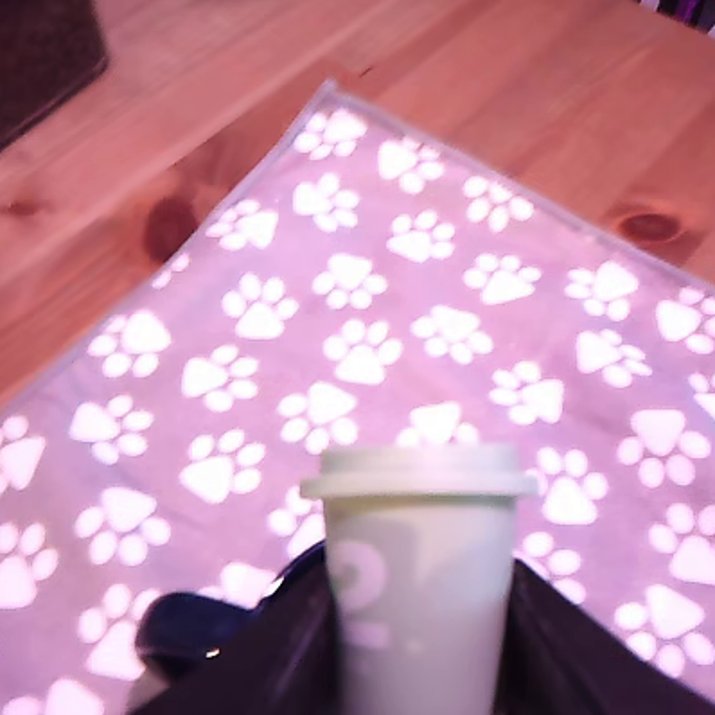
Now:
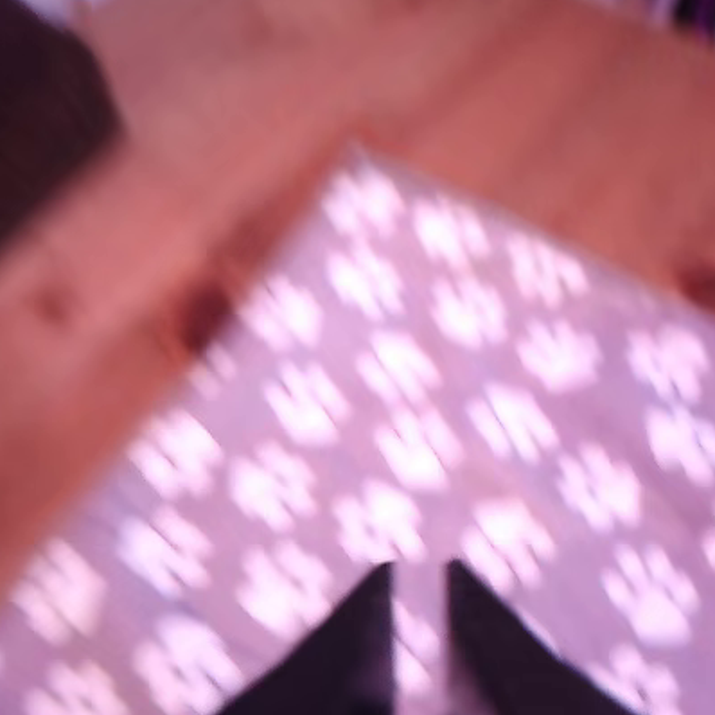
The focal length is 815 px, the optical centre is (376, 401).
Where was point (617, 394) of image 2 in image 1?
[552, 314]
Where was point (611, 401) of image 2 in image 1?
[546, 320]
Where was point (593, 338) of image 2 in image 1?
[535, 266]
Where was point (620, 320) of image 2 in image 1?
[562, 252]
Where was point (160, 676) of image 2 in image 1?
[98, 533]
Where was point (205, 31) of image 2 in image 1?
out of view
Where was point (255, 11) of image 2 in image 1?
out of view
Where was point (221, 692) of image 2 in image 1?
[155, 549]
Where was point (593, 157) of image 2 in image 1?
[551, 110]
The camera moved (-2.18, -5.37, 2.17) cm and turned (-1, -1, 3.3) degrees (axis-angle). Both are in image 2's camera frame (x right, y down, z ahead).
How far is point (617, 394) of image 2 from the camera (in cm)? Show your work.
Match in image 1: (552, 314)
Lens distortion: small
With the camera's turn undone = (552, 314) rotated by (1, 1, -3.3) degrees = (562, 289)
Disparity in y = 289 − 394 = -105 px
Pixels from centre = 289 − 401 = -112 px
Depth = (focal length × move down − pixels from centre × move ahead) / disparity = (815 × (-5.37) − (-112) × 2.17) / (-105) = (-4376.55 − (-243.04)) / (-105) = -4133.51 / (-105) = 39.4 cm
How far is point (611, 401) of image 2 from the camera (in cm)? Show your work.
Match in image 1: (546, 320)
Lens distortion: small
With the camera's turn undone = (546, 320) rotated by (1, 1, -3.3) degrees = (556, 295)
Disparity in y = 295 − 401 = -106 px
Pixels from centre = 295 − 401 = -106 px
Depth = (focal length × move down − pixels from centre × move ahead) / disparity = (815 × (-5.37) − (-106) × 2.17) / (-106) = (-4376.55 − (-230.02)) / (-106) = -4146.53 / (-106) = 39.1 cm
